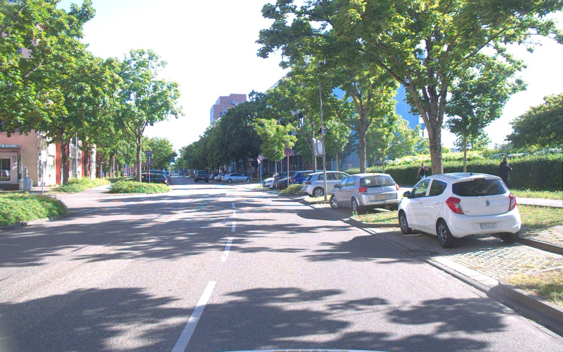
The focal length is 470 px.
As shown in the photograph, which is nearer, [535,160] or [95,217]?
[95,217]

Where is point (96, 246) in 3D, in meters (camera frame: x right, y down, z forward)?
(-4.19, 1.55, 10.48)

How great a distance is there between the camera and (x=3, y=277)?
24.6 ft

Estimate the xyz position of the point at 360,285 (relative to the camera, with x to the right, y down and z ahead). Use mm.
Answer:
(1038, 1502, 6631)

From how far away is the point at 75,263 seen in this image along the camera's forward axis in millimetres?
8610

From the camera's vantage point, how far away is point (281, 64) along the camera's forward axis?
14176mm

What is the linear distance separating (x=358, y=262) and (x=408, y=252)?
5.48ft

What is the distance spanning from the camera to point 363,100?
2689 cm

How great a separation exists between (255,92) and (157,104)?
122ft

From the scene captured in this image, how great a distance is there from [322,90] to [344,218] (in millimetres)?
9898

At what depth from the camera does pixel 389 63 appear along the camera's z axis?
14.8 meters

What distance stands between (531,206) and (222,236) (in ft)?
32.6

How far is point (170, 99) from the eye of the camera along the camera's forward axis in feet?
121

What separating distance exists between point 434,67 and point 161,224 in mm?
10038

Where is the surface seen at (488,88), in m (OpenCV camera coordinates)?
(9.94, -3.96, 23.26)

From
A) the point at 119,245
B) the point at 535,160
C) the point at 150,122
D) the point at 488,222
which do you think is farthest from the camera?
the point at 150,122

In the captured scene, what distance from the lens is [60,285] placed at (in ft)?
22.3

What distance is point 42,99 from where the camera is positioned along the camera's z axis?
21.1 m

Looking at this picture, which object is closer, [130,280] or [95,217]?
[130,280]

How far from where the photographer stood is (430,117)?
51.7 ft

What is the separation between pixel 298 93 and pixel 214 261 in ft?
76.9

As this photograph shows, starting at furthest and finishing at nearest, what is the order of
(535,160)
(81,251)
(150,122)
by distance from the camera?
(150,122) → (535,160) → (81,251)

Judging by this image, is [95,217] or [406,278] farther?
[95,217]
